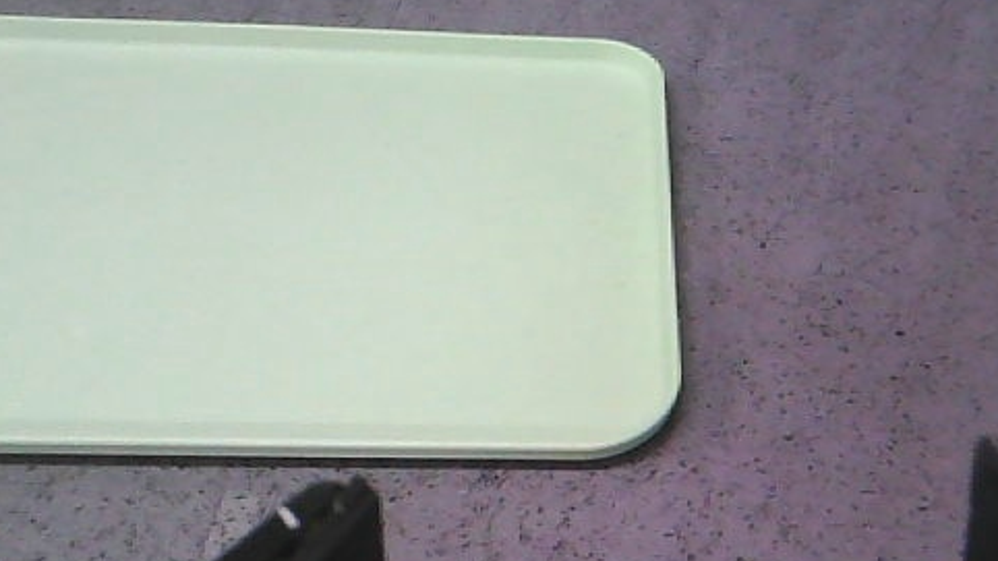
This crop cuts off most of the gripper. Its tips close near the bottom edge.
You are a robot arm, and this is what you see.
1. Are the gripper fingertips closer than 600 mm to the tray seen at (x=284, y=241)? Answer yes or no.
yes
